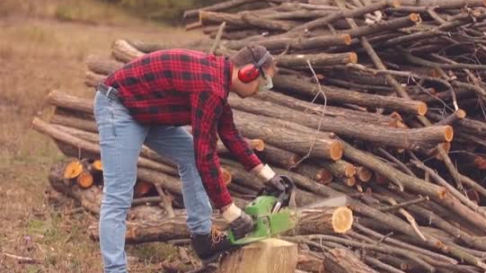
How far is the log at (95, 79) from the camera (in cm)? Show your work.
Opposite edges: (86, 72), (105, 78)
True size ~ 24.9 cm
Size in the image = sqrt((105 - 86)**2 + (78 - 72)**2) = 20 px
Focal length ~ 730 px
Distance from the camera = focal length * true size / size in the image = 730 * 24.9 / 20 = 908.9 cm
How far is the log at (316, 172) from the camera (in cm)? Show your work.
Opposite edges: (296, 167), (332, 179)
True size ~ 33.0 cm
Size in the image = sqrt((332 - 296)**2 + (179 - 167)**2) = 38 px
Distance from the camera = focal length * true size / size in the image = 730 * 33.0 / 38 = 633.9 cm
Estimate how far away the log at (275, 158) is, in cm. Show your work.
Opposite edges: (256, 151), (295, 163)
True size ~ 36.6 cm
Size in the image = sqrt((295 - 256)**2 + (163 - 151)**2) = 41 px
Distance from the camera = focal length * true size / size in the image = 730 * 36.6 / 41 = 651.7 cm
